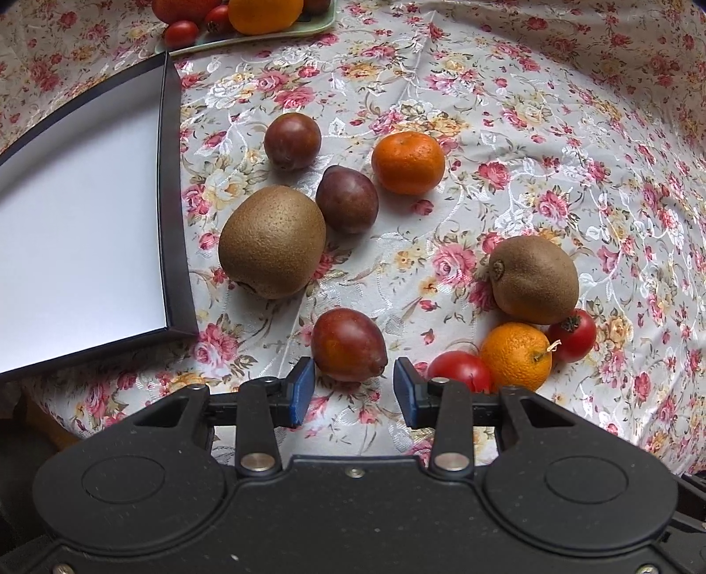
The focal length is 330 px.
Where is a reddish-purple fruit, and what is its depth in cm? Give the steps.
Position in the image: (348, 345)
Opposite edges: (310, 345), (385, 345)
Size in pixels = 385 - 310 = 75 px
Physical size ≈ 3.5 cm
Depth = focal length * physical size / size in pixels = 330 * 3.5 / 75 = 15.4 cm
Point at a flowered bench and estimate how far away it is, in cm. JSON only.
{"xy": [551, 132], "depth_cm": 22.3}
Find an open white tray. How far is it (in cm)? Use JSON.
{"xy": [79, 230], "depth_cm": 17.9}
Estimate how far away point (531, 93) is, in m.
0.235
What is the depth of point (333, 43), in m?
0.234
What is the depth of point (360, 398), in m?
0.168
